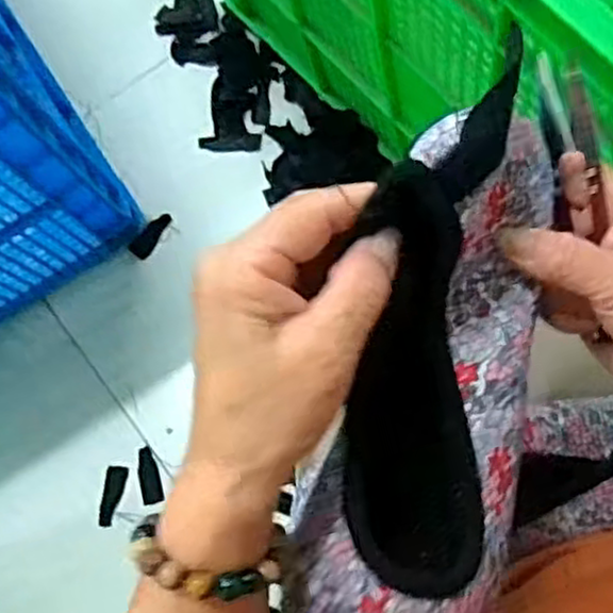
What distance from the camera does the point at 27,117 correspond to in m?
0.803

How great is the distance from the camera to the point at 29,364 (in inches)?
41.60

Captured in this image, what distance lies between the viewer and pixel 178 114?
1.097 meters

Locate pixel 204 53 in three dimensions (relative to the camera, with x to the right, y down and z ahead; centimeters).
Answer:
(-12.7, -33.9, 111.7)

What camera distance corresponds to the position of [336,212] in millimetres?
268

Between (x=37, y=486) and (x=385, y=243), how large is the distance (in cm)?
84.6

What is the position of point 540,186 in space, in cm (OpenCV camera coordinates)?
(9.6, -4.8, 30.3)

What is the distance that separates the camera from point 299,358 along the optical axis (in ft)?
0.843

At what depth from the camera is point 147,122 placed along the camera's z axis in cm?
109.9

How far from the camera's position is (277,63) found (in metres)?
1.089

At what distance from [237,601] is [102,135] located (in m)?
0.919

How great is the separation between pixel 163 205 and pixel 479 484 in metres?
0.815

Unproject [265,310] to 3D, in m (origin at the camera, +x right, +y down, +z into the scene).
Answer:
(-0.012, 0.002, 0.260)

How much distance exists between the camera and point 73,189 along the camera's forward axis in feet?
3.013

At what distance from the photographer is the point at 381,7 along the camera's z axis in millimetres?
699
